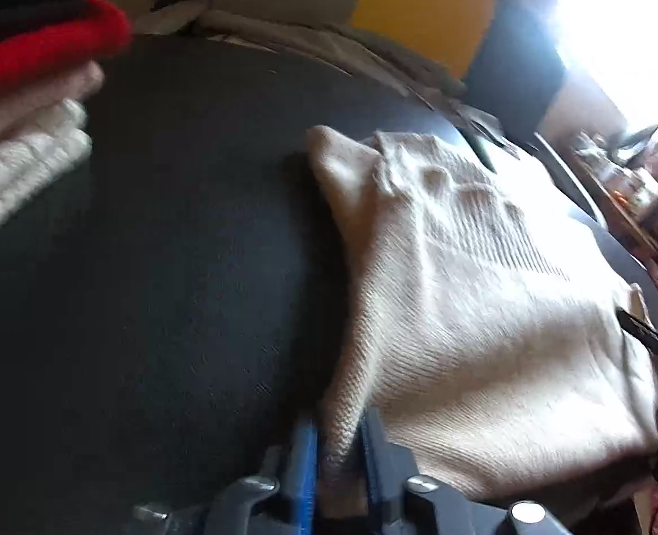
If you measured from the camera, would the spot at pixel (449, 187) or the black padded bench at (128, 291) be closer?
The black padded bench at (128, 291).
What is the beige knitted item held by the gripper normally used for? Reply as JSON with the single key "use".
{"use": "wearing as clothing to keep warm"}
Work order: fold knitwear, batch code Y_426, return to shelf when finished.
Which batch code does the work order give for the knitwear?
The work order gives the batch code Y_426.
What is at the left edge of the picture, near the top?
It is a stack of folded fabric items, including red and cream ones.
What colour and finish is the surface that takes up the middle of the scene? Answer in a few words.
A smooth black surface
